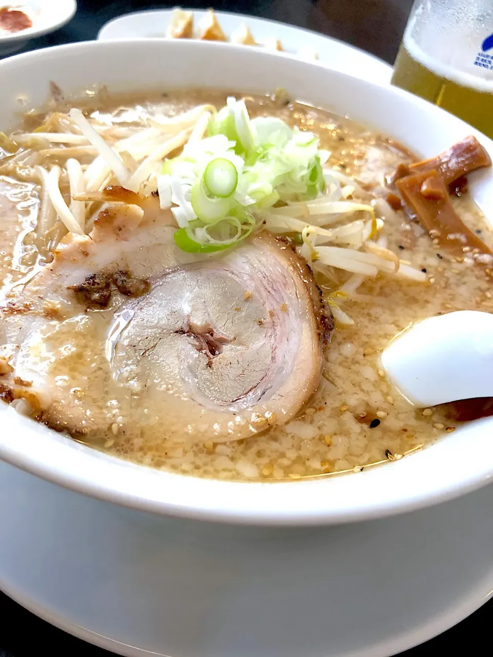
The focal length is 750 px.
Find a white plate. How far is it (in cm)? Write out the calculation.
Location: (261, 35)
Opposite edges: (107, 23), (391, 68)
Size in the image = sqrt((391 - 107)^2 + (68 - 23)^2) = 288 px
Actual size ≈ 21.5 cm
Distance from the camera = focal length * actual size / size in the image = 750 * 21.5 / 288 = 56.0 cm
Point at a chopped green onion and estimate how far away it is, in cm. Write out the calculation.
Location: (194, 245)
Opposite edges: (173, 236), (229, 248)
Size in the image = sqrt((229 - 173)^2 + (248 - 236)^2) = 57 px
Actual size ≈ 2.5 cm
Distance from the camera = focal length * actual size / size in the image = 750 * 2.5 / 57 = 32.9 cm
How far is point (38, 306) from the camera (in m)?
0.311
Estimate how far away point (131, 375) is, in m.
0.307
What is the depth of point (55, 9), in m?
0.550
